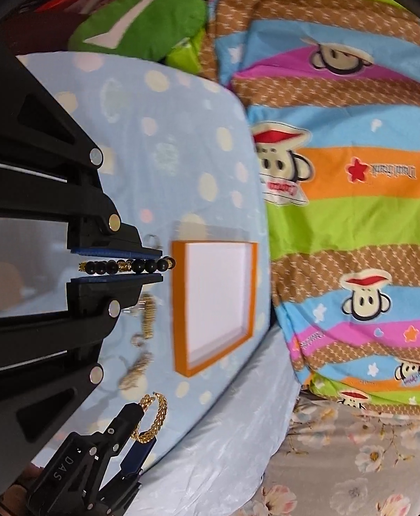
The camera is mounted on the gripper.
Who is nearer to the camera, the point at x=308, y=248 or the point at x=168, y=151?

The point at x=168, y=151 is closer.

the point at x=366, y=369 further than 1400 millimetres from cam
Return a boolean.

False

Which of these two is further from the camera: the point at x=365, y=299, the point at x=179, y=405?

It's the point at x=365, y=299.

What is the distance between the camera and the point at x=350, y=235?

Estimated at 487 millimetres.

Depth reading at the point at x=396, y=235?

Looks like 443 millimetres.

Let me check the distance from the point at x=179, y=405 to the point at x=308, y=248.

approx 476 millimetres

